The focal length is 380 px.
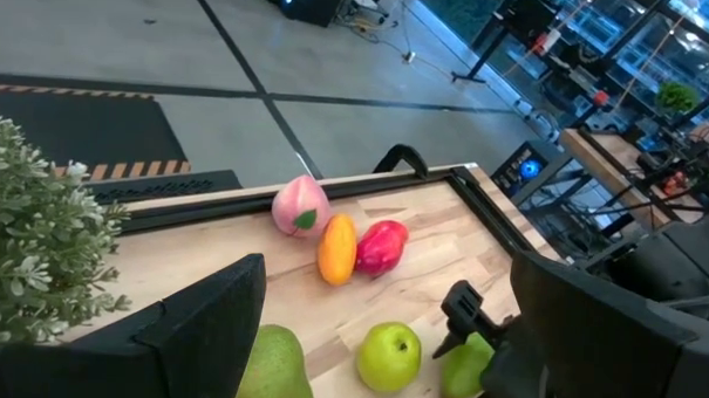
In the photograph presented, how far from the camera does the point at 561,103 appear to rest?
15.036ft

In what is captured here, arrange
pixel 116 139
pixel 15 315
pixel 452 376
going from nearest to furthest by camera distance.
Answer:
1. pixel 15 315
2. pixel 452 376
3. pixel 116 139

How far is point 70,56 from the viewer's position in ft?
5.90

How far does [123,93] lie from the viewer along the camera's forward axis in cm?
180.6

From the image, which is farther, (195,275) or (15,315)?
(195,275)

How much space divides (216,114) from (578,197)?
283.2 centimetres

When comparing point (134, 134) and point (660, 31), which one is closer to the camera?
point (134, 134)

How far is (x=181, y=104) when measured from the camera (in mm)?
1962

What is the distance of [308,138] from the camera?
2322 millimetres

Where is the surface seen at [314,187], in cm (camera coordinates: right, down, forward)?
(-5.4, -1.5, 51.1)

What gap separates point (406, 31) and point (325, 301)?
5.23 metres

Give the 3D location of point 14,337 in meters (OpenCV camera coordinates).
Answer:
(-0.179, 0.073, 0.196)

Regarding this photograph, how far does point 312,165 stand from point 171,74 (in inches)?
36.22

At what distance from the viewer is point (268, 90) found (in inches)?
97.61

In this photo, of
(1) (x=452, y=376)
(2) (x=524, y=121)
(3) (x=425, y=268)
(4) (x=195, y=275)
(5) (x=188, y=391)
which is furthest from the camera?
(2) (x=524, y=121)

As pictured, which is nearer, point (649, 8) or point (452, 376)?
point (452, 376)

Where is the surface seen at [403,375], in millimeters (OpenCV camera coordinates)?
(53, 192, 409)

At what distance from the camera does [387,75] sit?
12.165ft

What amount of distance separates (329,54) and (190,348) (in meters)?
3.58

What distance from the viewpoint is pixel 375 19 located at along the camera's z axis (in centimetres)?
461.4

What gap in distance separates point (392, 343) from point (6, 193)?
0.35 meters

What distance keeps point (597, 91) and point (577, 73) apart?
0.30 meters

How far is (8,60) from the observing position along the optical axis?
5.270 feet
